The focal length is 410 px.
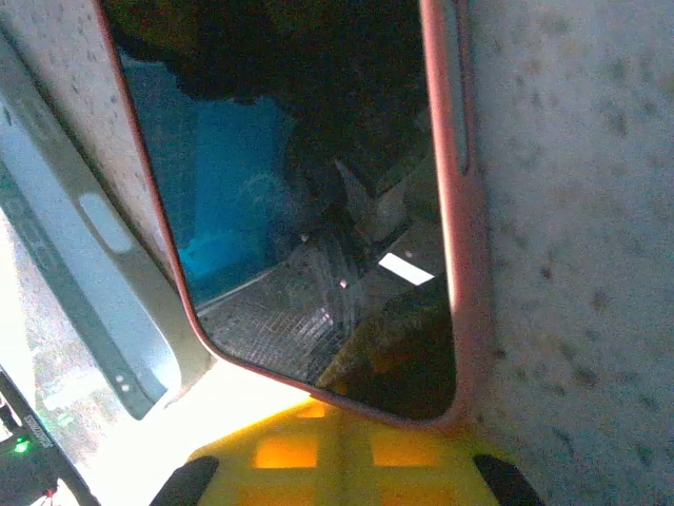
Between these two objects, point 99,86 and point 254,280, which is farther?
point 99,86

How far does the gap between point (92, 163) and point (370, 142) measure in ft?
0.369

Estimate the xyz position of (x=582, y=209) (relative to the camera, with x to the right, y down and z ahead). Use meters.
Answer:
(0.031, -0.006, 0.051)

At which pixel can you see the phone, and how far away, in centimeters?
(316, 211), 7.2 centimeters

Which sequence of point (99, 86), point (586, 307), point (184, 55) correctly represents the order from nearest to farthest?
1. point (586, 307)
2. point (184, 55)
3. point (99, 86)

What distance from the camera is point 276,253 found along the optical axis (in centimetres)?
8.1

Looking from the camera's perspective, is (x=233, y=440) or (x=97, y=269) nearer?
(x=233, y=440)

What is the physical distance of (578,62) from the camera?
47 millimetres

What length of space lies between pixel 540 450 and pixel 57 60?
0.527ft

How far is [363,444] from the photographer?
0.067 m

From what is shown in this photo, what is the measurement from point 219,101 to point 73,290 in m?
0.141

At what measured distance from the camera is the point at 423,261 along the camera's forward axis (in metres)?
0.060

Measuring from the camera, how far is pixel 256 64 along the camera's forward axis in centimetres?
6.9

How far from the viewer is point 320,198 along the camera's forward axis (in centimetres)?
7.0

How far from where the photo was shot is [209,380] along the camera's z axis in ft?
0.429

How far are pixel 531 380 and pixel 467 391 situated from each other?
0.011m

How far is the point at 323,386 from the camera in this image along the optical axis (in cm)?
8.0

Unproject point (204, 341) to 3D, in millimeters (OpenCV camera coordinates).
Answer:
(-32, 20, 99)
